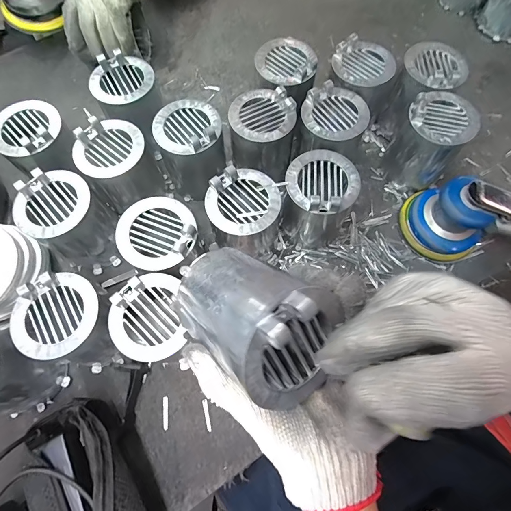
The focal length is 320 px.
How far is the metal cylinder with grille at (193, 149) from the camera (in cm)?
45.4
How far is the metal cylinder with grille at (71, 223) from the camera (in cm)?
41.4
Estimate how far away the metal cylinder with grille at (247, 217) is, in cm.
40.9
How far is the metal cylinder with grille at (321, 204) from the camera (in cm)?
42.7
